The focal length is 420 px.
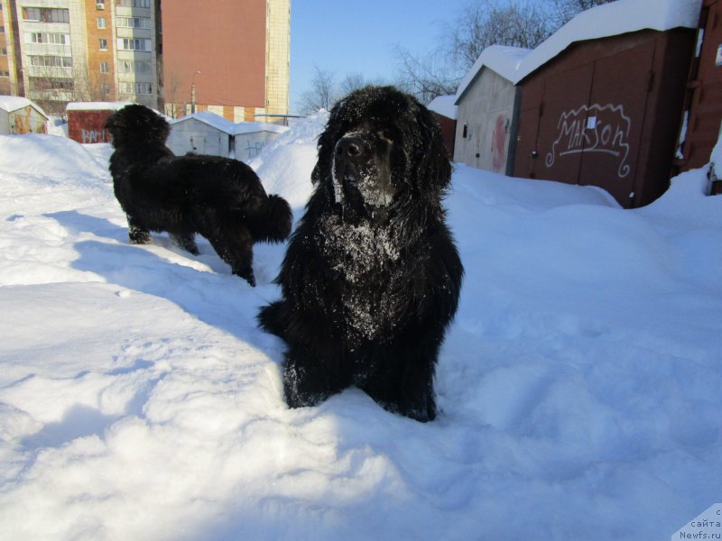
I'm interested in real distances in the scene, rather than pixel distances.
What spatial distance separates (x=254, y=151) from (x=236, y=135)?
1863 millimetres

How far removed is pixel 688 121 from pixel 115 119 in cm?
773

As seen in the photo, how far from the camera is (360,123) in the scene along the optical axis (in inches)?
83.6

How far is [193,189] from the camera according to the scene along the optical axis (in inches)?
176

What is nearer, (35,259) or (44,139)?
(35,259)

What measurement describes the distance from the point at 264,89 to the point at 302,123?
38.3 metres

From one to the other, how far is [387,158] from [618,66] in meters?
7.07

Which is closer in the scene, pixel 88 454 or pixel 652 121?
pixel 88 454

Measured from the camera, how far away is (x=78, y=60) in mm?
48062

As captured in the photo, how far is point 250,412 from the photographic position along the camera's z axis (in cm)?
164

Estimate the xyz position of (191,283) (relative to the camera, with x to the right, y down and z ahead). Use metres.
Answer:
(-1.41, 0.11, 3.46)

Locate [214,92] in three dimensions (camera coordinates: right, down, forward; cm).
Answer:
(-1557, -1892, 4406)

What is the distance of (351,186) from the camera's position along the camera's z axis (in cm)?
200

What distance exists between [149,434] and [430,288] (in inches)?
53.5

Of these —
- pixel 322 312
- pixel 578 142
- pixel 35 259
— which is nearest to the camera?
pixel 322 312

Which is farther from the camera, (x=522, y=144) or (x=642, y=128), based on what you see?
(x=522, y=144)

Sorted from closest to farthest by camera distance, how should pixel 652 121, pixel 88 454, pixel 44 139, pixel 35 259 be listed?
1. pixel 88 454
2. pixel 35 259
3. pixel 652 121
4. pixel 44 139

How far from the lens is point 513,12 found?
24.3 metres

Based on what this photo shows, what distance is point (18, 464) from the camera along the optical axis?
3.57 feet

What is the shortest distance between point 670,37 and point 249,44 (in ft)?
153

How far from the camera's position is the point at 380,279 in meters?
2.09

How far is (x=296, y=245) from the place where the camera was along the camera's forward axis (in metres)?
2.22

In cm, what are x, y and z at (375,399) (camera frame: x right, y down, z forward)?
(8, 69, 222)
